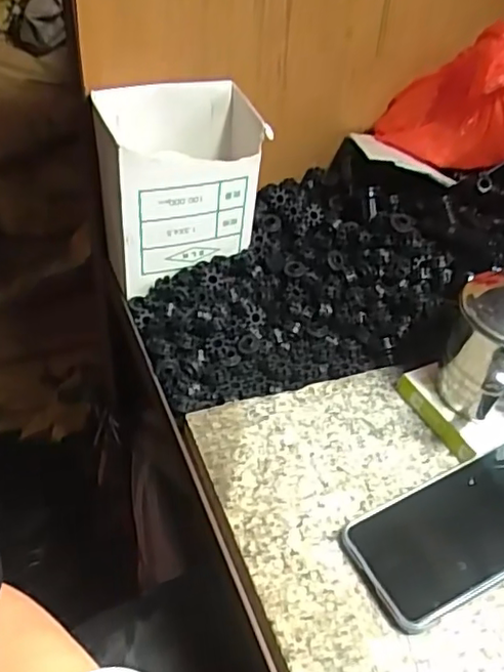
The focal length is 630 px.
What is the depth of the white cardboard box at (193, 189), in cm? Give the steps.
Endpoints: (144, 84), (144, 296)
Physical span ~ 17.5 cm
Span in pixels = 296 - 84 = 212 px
Depth = focal length * physical span / span in pixels = 630 * 17.5 / 212 = 52.0 cm
